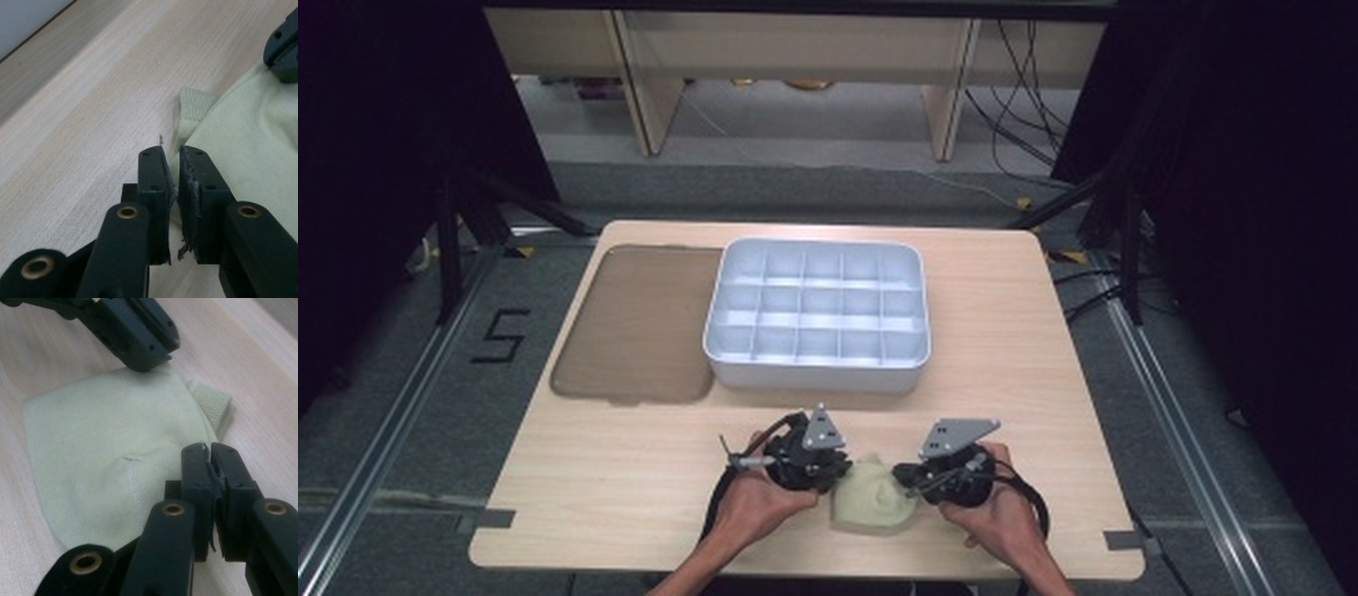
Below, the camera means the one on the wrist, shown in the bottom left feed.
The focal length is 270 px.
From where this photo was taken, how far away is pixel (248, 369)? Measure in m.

Approximately 0.153 metres

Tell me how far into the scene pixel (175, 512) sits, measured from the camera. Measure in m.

Approximately 0.066 metres

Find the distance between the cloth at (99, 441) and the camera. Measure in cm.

Approximately 12.8 centimetres

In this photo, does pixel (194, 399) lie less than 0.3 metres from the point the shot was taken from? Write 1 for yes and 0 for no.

1

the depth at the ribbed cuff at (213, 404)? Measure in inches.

Approximately 5.0 inches

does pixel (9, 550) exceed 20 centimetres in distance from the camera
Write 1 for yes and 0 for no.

0

